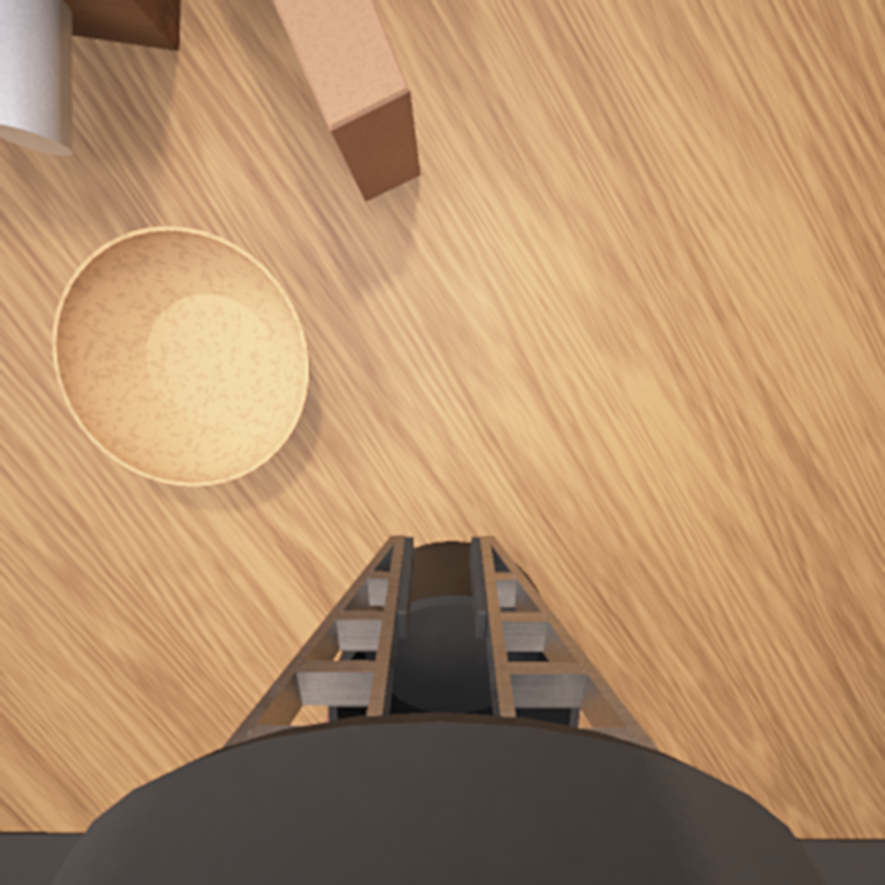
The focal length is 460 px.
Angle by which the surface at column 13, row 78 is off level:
22 deg
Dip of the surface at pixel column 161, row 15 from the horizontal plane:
90 deg
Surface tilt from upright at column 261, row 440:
43 deg
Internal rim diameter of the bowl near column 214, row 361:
8.3 cm
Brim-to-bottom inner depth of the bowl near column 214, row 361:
2.0 cm
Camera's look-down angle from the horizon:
80 deg
